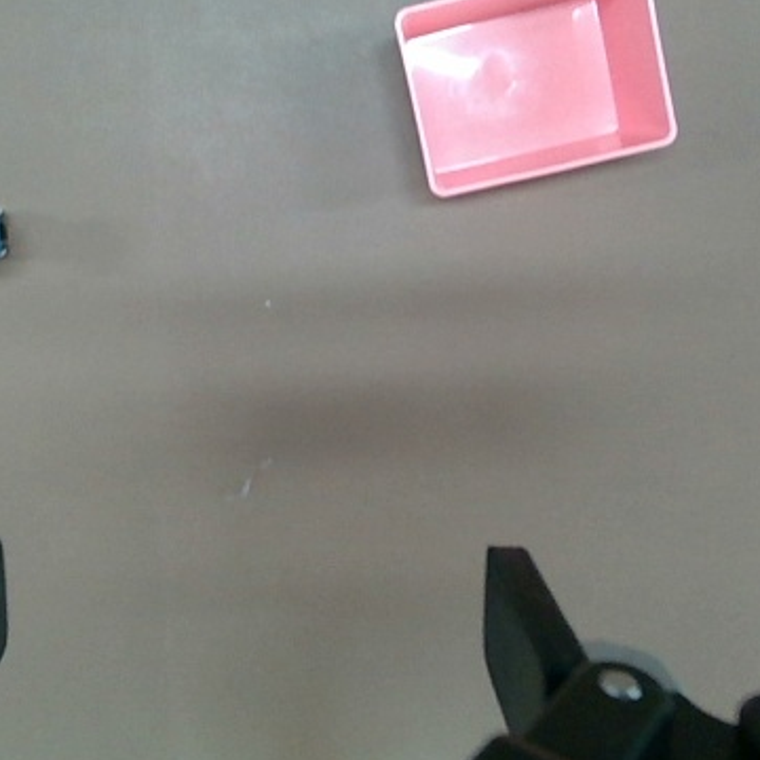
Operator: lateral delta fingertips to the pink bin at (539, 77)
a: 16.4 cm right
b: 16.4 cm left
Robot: a: 16.4 cm right
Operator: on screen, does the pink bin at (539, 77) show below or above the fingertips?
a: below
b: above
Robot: b: above
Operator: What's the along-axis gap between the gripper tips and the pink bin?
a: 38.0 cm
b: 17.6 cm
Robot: a: 38.0 cm
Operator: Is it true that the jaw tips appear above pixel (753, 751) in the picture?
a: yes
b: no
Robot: a: yes
